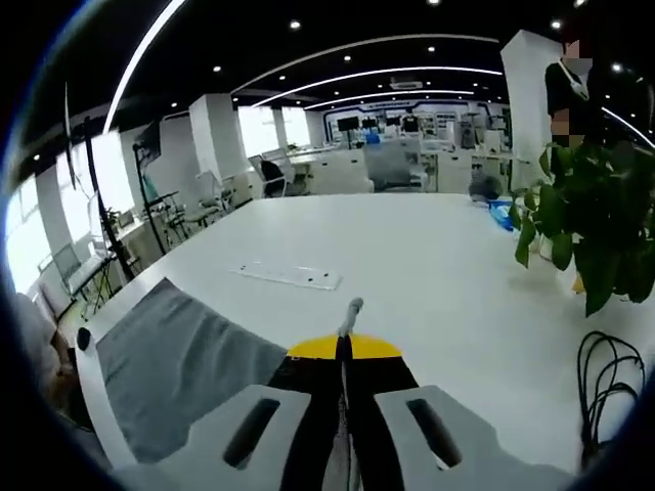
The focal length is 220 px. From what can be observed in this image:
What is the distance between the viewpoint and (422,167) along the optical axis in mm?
2186

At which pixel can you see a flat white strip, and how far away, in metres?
[289,274], 0.457 metres

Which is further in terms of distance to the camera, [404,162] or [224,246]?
[404,162]

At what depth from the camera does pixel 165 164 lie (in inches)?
130.06

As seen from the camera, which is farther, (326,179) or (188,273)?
(326,179)

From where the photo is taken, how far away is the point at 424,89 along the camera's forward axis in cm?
485.8

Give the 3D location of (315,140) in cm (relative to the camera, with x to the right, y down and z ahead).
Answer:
(-67.3, -284.8, 585.5)

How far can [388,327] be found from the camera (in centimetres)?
29.5

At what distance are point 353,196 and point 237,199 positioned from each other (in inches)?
140.69

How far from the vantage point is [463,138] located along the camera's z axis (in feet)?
8.37

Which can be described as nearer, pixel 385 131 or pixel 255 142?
pixel 385 131

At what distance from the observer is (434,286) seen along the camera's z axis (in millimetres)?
354

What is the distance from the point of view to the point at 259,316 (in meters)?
0.35

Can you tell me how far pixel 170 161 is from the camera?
3408 mm

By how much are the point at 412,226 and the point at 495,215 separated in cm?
28.1

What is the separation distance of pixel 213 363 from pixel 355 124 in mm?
5857

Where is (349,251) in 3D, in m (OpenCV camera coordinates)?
(0.025, 0.031, 0.511)

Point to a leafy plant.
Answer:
(588, 230)

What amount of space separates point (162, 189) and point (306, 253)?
15.336 feet
